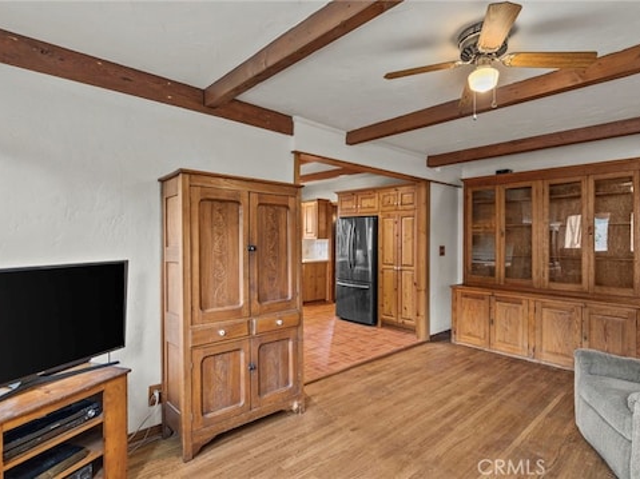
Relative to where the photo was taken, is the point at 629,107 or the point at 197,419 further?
the point at 629,107

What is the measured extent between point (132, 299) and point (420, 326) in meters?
3.56

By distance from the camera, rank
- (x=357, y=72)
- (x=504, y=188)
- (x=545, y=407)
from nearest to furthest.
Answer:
(x=357, y=72), (x=545, y=407), (x=504, y=188)

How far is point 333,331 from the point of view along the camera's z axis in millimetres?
5227

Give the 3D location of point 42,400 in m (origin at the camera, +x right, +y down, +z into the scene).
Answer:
(-1.20, 0.70, 1.61)

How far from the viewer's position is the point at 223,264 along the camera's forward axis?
2.43 m

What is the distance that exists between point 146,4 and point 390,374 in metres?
3.44

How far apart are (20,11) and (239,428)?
2727mm

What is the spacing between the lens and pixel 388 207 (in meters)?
5.35

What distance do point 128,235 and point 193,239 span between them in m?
0.48

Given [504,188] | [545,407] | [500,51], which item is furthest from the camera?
[504,188]

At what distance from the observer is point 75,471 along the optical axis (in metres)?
1.78

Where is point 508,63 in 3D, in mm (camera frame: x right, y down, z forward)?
(993, -928, 1884)

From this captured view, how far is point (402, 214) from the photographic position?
5.16m

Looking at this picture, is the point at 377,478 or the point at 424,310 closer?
the point at 377,478

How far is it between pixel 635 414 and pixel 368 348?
2.84m

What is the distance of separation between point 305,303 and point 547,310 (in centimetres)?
443

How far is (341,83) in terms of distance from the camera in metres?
2.50

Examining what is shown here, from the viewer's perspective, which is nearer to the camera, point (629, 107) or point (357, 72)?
point (357, 72)

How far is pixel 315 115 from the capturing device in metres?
3.16

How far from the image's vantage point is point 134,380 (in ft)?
7.89

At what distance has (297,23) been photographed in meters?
1.84

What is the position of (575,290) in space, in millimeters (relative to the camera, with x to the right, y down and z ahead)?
(2769, 550, 3861)
